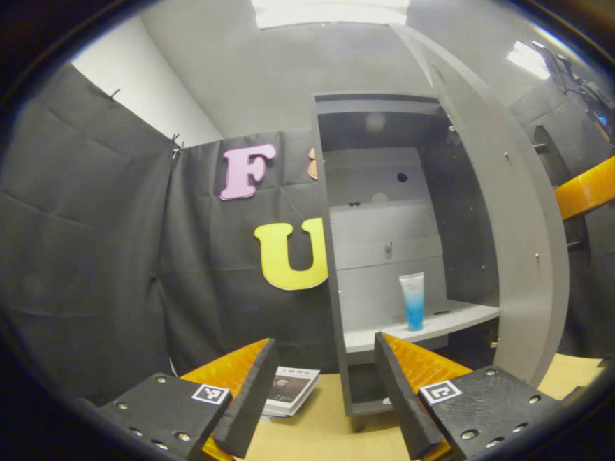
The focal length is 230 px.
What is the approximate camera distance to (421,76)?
150.6 cm

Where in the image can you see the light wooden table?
[325,437]

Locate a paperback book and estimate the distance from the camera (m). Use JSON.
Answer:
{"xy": [292, 389], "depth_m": 0.502}

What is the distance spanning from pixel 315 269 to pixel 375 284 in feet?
0.980

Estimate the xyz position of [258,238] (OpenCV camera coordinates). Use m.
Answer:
(-0.220, 0.041, 0.979)

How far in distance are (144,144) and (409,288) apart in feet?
4.430

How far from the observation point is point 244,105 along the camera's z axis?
2.067m

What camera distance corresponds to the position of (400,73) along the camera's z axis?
153.4 cm

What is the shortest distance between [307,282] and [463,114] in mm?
867

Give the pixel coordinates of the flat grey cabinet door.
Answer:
[527, 255]

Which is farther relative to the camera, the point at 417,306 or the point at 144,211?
the point at 144,211

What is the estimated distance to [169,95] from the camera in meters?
1.328

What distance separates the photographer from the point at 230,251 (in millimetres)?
970

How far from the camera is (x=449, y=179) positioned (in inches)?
22.68

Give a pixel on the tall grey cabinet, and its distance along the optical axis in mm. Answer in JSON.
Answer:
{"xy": [367, 207], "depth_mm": 745}

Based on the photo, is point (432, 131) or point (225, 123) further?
point (225, 123)

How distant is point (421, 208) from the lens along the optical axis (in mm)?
716

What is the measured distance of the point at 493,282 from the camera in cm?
39.3

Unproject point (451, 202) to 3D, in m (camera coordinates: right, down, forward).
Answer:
(0.444, -0.100, 0.582)

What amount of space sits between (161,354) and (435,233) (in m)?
1.283

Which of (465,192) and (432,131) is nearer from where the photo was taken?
(465,192)

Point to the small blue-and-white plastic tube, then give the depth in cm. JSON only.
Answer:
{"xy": [414, 301], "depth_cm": 40.9}
